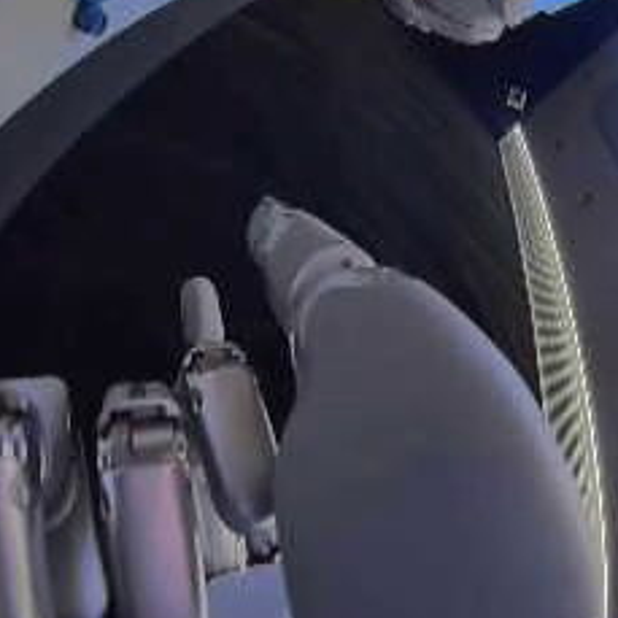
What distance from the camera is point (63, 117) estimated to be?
28.3cm

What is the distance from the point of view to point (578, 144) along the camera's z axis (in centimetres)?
199.4

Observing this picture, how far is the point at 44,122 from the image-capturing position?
10.16 inches

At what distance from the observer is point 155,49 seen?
39.1 centimetres

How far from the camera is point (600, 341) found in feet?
4.592

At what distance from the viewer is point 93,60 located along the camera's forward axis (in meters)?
0.280

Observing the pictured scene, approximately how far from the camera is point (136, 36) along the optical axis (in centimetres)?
32.9

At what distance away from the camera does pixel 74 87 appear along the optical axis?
0.275 metres

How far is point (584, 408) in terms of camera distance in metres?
1.329
